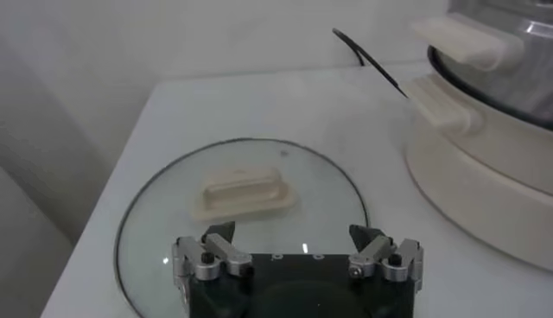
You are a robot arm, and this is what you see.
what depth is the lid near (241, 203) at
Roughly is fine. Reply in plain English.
I'd say 298 mm.
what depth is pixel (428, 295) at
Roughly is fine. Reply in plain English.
I'd say 262 mm.
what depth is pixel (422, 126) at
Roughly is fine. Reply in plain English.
I'd say 341 mm.
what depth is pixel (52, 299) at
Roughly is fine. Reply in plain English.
I'd say 274 mm.
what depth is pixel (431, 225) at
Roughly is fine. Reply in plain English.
I'd say 315 mm.
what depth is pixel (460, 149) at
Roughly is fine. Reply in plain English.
I'd say 278 mm.
